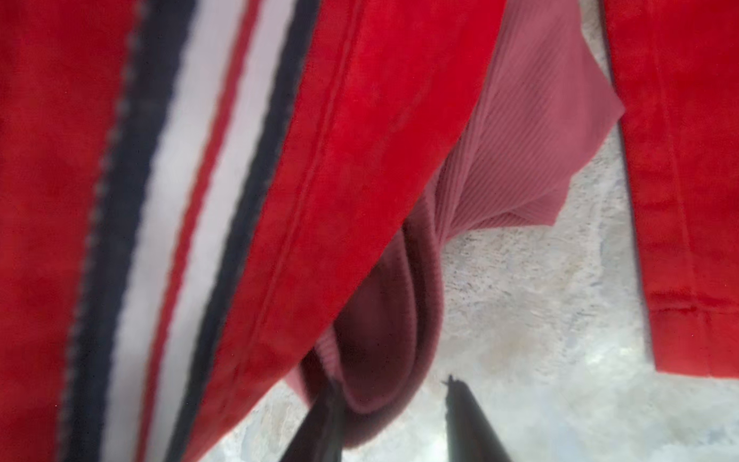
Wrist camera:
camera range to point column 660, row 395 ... 12 centimeters
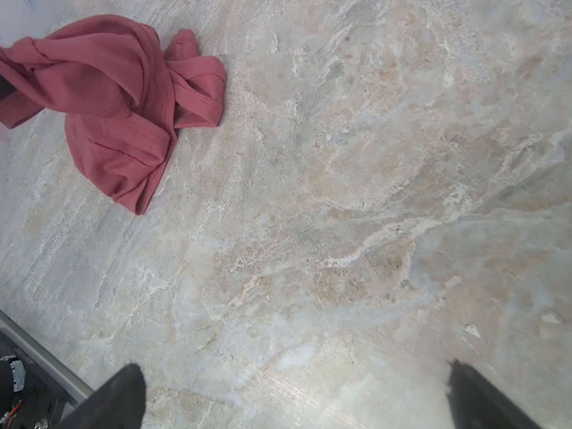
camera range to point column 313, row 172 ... 28 centimeters
